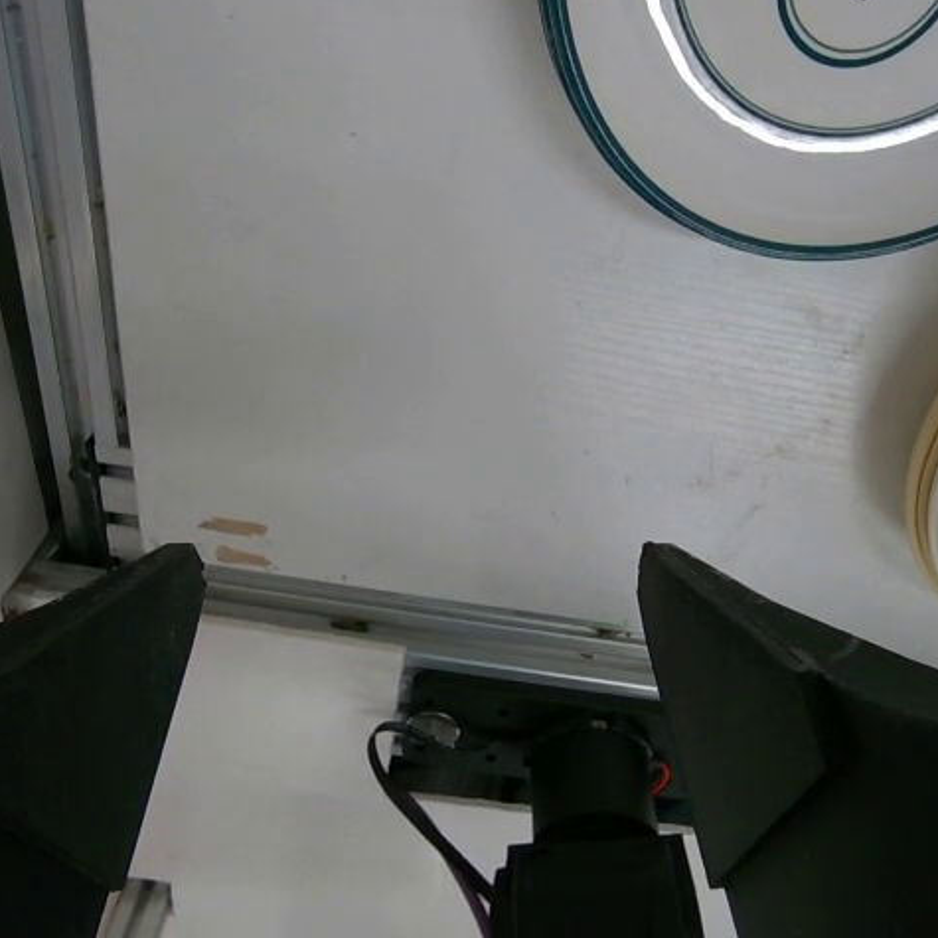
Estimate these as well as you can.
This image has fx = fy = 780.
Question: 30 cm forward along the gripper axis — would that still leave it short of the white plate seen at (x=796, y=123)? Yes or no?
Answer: no

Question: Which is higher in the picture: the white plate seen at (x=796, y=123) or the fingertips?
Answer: the white plate seen at (x=796, y=123)

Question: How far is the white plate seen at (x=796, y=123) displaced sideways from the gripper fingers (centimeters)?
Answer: 11.6 cm to the right

